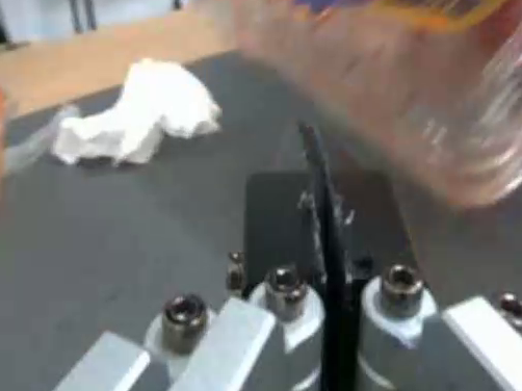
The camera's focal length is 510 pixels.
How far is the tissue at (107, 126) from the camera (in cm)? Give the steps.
Actual span: about 10.8 cm
Edge pixels: (51, 152), (204, 84)
Apparent span = sqrt((204 - 51)^2 + (152 - 84)^2) = 167 px
Distance from the camera = focal length * actual span / apparent span = 510 * 10.8 / 167 = 33.0 cm
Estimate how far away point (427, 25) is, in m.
0.22
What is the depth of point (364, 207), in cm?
11.4
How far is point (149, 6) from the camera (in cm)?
305.5
